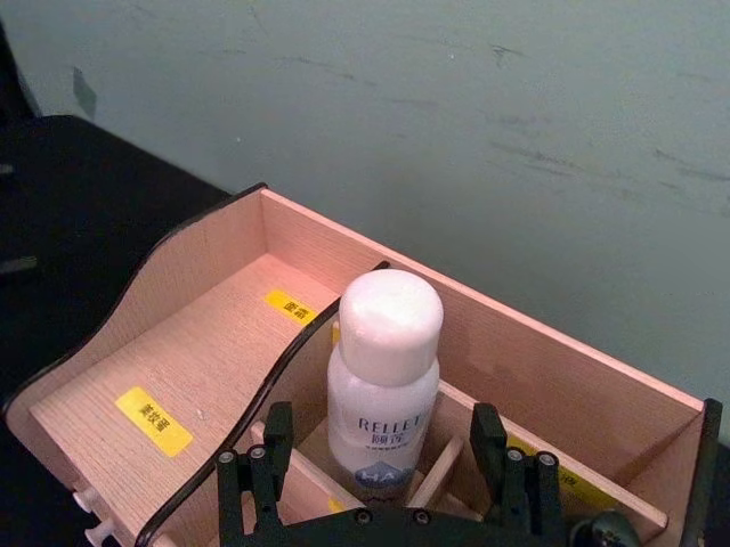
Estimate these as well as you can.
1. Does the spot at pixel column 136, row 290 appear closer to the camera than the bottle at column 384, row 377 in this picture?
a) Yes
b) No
b
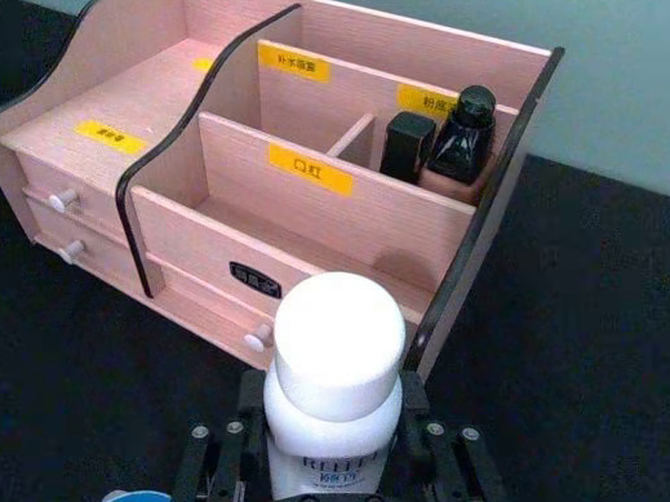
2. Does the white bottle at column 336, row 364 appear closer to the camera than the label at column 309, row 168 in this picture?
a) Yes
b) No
a
